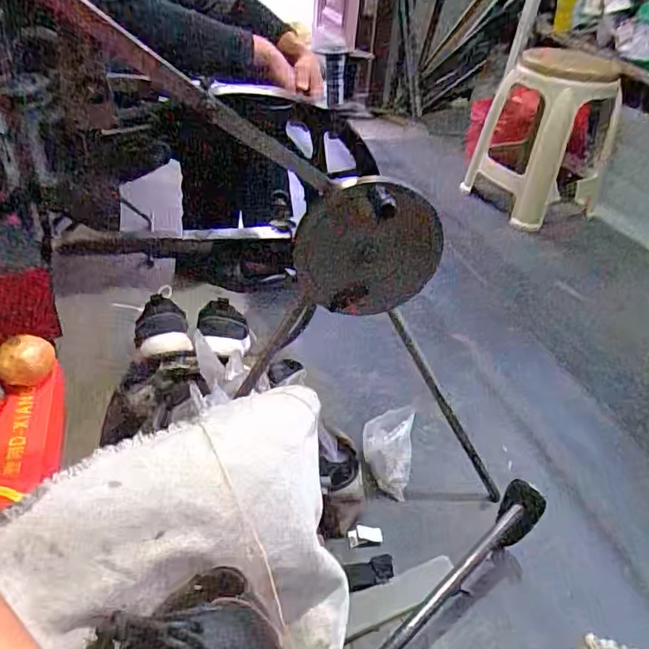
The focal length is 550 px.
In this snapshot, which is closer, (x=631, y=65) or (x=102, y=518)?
(x=102, y=518)

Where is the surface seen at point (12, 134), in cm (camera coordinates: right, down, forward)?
(-28.9, -17.6, 51.3)

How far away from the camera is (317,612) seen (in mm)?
442

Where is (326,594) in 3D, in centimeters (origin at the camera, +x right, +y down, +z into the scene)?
(0.2, 21.7, 44.5)

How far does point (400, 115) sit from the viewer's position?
6.276 feet

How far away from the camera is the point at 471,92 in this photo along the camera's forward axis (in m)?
1.95

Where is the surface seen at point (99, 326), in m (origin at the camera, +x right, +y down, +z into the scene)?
(-0.374, 0.003, 0.921)

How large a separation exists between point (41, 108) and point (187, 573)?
407 mm

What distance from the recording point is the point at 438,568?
739mm

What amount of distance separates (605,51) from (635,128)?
10.31 inches

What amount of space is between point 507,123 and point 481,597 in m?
1.34

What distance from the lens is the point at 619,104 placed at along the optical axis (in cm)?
131.2

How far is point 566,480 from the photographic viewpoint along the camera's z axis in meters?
0.89

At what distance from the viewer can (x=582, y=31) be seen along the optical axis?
1.47 meters

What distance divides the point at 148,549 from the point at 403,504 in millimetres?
527

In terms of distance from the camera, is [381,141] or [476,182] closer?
[476,182]

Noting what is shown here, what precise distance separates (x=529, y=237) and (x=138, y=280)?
99.5 centimetres

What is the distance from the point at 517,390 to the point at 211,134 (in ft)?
2.51

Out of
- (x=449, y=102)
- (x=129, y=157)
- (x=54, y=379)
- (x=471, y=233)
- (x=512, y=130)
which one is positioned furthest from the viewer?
(x=449, y=102)

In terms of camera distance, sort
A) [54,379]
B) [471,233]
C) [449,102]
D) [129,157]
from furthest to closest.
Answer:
[449,102] > [471,233] > [54,379] > [129,157]

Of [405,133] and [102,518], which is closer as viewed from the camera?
[102,518]

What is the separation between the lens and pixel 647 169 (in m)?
1.38

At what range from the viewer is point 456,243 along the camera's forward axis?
1.33m
